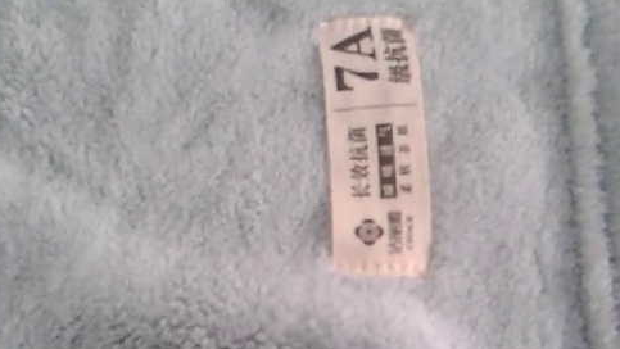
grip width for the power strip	Not visible.
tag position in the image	(374, 144)
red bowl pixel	Not in view.
